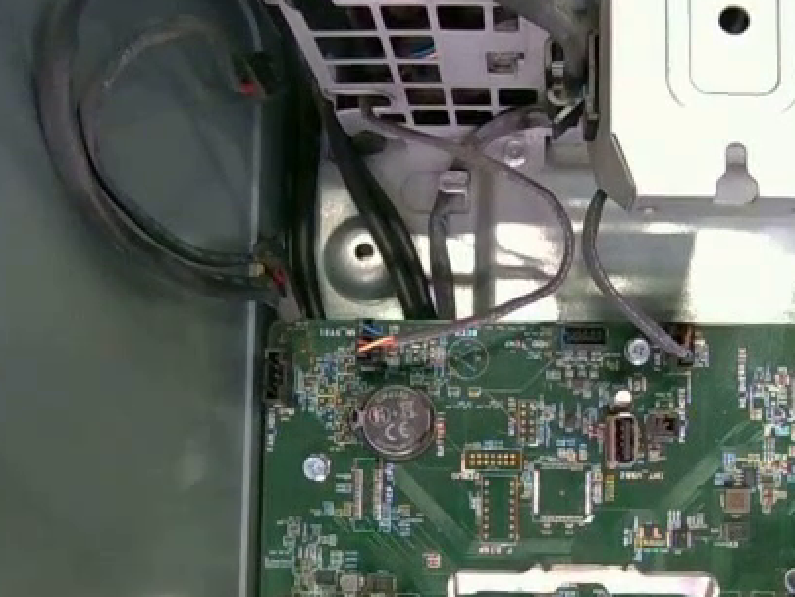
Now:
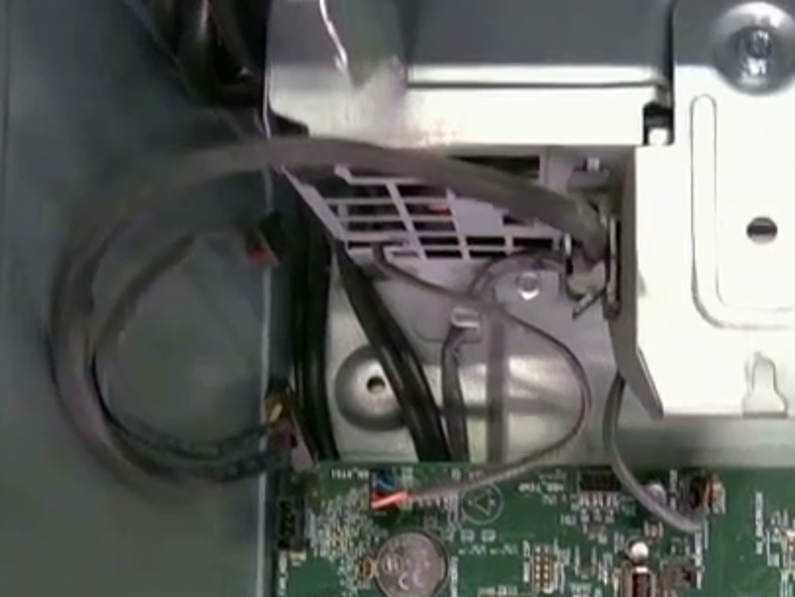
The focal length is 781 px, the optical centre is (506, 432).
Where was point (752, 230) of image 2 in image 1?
[725, 20]
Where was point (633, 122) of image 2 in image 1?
out of view
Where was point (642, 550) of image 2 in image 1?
[626, 398]
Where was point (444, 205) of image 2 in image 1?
[429, 40]
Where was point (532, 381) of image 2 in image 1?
[520, 249]
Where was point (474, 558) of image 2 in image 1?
[460, 413]
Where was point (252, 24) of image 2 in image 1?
out of view
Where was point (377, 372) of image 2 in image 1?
[366, 239]
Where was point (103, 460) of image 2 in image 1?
[89, 221]
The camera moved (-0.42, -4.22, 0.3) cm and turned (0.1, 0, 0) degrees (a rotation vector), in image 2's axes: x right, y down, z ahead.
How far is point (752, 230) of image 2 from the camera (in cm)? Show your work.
In image 1: (725, 20)
Lens distortion: small
Corrected for the turn = (725, 20) rotated by (-0.1, 0, 0) degrees = (725, 22)
Disparity in y = 22 - 230 = -208 px
Pixels from centre = 22 - 432 = -410 px
Depth = (focal length * move down - pixels from centre * move ahead) / disparity = (781 * (-4.22) - (-410) * 0.3) / (-208) = (-3295.82 - (-123)) / (-208) = -3172.82 / (-208) = 15.3 cm
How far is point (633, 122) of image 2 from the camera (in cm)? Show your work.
In image 1: out of view, so can't triangulate
Estimated depth ≈ 15.2 cm
